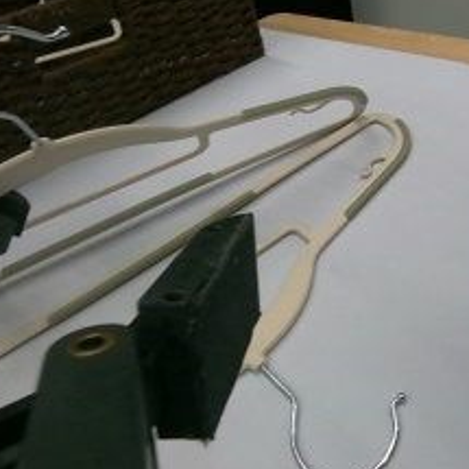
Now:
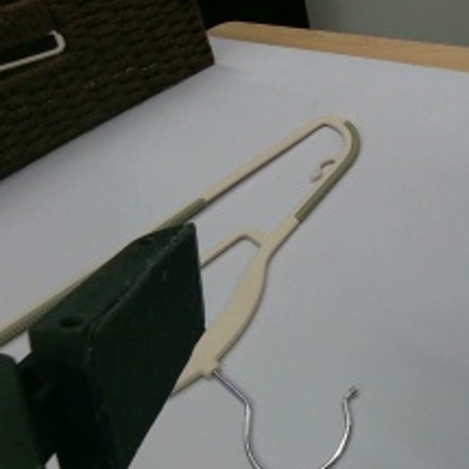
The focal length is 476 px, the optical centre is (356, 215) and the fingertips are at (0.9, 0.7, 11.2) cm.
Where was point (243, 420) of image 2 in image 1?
[289, 417]
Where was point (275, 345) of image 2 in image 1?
[323, 343]
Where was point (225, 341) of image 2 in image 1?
[273, 336]
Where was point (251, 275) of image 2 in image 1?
[300, 271]
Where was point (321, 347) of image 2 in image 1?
[368, 348]
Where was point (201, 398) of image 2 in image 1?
[249, 392]
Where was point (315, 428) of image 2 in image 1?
[361, 430]
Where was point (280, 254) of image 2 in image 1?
[328, 251]
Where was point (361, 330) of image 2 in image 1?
[408, 333]
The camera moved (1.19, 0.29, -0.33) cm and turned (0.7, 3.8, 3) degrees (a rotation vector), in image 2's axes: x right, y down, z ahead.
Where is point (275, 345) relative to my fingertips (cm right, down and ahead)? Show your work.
Match in image 1: (323, 343)
Lens distortion: small
Corrected for the turn = (323, 343) rotated by (-0.7, -3.8, -3) degrees = (298, 352)
Parallax in x = 298 - 275 = 23 px
Pixels from centre = 298 - 356 = -58 px
Depth = (focal length * move right - pixels from centre * move ahead) / parallax = (476 * 1.19 - (-58) * (-0.33)) / 23 = (566.44 - 19.14) / 23 = 547.3 / 23 = 23.8 cm
Right of the camera = (x - centre x) * depth / focal length = (275 - 356) * 23.8 / 476 = -4.0 cm
Down from the camera = (y - centre y) * depth / focal length = (345 - 215) * 23.8 / 476 = 6.5 cm
From the fingertips = (right, down, depth) - fingertips = (-4.0, 6.5, 23.8) - (0.9, 0.7, 11.2) = (-4.9, 5.8, 12.6) cm
Between the fingers? no
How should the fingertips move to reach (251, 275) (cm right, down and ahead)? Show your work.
Match in image 1: (300, 271)
Lens distortion: small
Corrected for the turn = (300, 271) rotated by (-0.7, -3.8, -3) degrees = (271, 281)
Parallax in x = 271 - 251 = 20 px
Pixels from centre = 271 - 356 = -85 px
Depth = (focal length * move right - pixels from centre * move ahead) / parallax = (476 * 1.19 - (-85) * (-0.33)) / 20 = (566.44 - 28.05) / 20 = 538.39 / 20 = 26.9 cm
Right of the camera = (x - centre x) * depth / focal length = (251 - 356) * 26.9 / 476 = -5.9 cm
Down from the camera = (y - centre y) * depth / focal length = (275 - 215) * 26.9 / 476 = 3.4 cm
From the fingertips = (right, down, depth) - fingertips = (-5.9, 3.4, 26.9) - (0.9, 0.7, 11.2) = (-6.8, 2.7, 15.7) cm
Between the fingers? no
